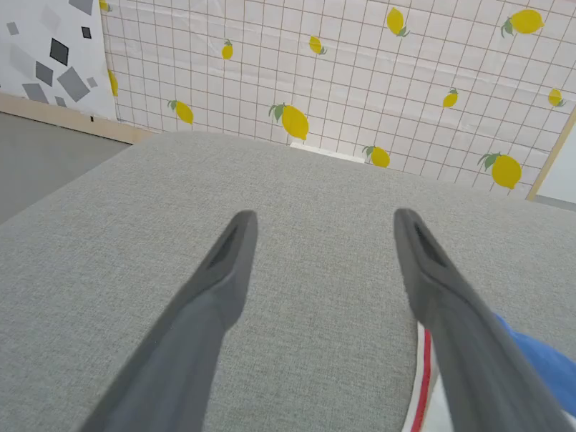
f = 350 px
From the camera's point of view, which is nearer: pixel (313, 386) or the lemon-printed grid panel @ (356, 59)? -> Pixel (313, 386) sits closer.
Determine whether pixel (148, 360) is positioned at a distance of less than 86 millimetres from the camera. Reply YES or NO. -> YES.
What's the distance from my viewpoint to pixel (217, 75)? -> Roughly 963 millimetres from the viewpoint.
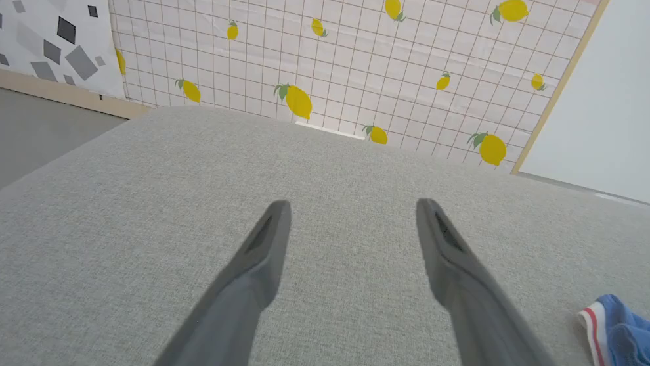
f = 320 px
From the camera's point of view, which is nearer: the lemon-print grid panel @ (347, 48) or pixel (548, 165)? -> The lemon-print grid panel @ (347, 48) sits closer.
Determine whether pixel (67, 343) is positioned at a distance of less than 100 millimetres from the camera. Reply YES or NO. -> NO.
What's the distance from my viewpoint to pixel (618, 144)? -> Roughly 996 millimetres from the viewpoint.
